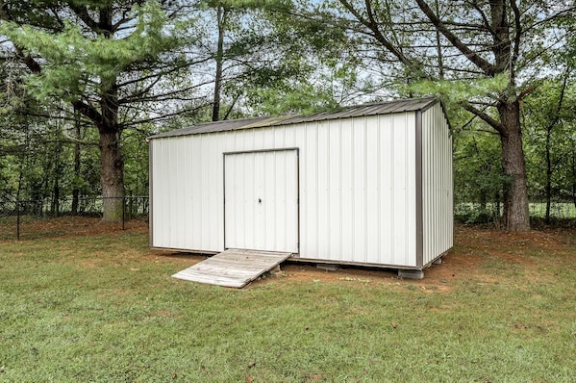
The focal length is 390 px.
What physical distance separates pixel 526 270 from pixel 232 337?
14.0 ft

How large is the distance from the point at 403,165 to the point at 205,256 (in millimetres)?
3577

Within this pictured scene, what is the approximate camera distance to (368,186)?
5.00 meters

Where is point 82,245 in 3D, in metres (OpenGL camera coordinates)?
(-3.92, -1.04, -7.53)

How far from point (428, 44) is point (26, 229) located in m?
10.8

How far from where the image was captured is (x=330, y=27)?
7367 mm

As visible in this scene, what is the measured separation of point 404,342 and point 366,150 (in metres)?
2.69

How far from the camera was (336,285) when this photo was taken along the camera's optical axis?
4507mm

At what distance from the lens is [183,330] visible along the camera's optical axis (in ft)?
10.3

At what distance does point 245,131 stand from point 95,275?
2.84 metres

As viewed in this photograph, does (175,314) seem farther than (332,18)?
No

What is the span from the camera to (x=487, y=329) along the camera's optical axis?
312cm

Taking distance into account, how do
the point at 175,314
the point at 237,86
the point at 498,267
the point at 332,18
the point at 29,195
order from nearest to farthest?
the point at 175,314, the point at 498,267, the point at 332,18, the point at 237,86, the point at 29,195

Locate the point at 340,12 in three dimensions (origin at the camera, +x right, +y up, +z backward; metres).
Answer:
(1.06, 3.57, -7.79)

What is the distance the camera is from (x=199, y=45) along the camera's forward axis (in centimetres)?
915

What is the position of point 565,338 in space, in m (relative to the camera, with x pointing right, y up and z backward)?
(2.09, -1.10, -2.91)

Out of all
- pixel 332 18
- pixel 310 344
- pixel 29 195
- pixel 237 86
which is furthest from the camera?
pixel 29 195

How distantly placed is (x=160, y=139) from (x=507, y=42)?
21.8ft

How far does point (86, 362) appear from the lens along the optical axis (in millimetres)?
2574

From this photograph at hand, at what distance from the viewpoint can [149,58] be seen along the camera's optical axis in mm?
7898

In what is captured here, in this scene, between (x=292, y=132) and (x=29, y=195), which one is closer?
(x=292, y=132)

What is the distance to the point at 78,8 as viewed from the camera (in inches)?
329

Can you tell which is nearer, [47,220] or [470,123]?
[470,123]
